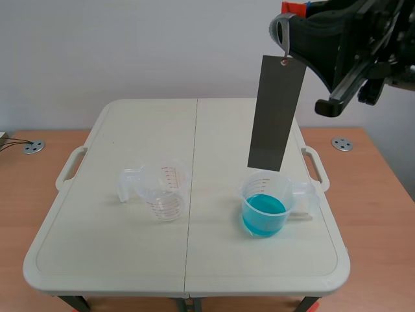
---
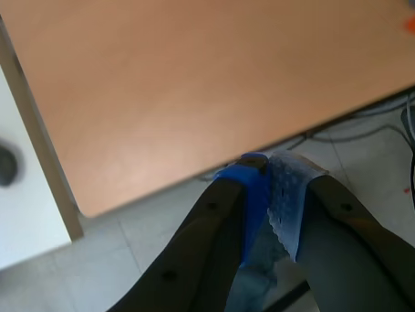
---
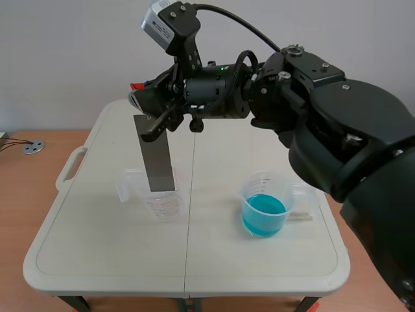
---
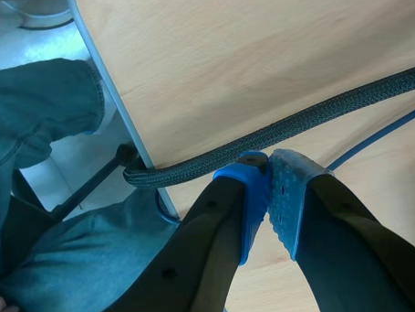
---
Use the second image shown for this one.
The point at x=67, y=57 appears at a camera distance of 0.496 metres.
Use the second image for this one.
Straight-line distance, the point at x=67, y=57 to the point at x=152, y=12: 0.145 metres.
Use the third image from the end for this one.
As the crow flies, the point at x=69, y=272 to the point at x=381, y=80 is 1.586 metres.
